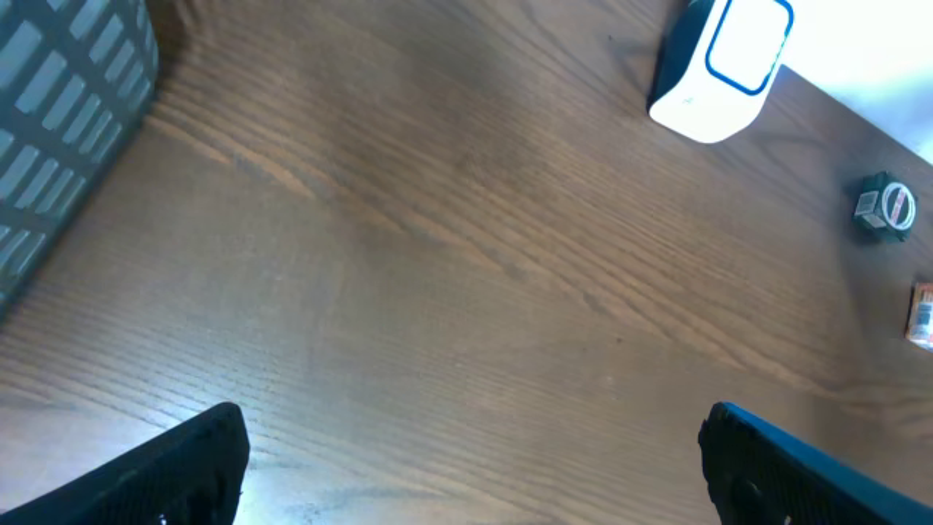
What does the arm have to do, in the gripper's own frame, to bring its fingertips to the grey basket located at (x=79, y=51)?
Left by 16.7 cm, then up by 6.5 cm, then forward by 14.9 cm.
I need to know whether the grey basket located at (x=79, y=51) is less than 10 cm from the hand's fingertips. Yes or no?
No.
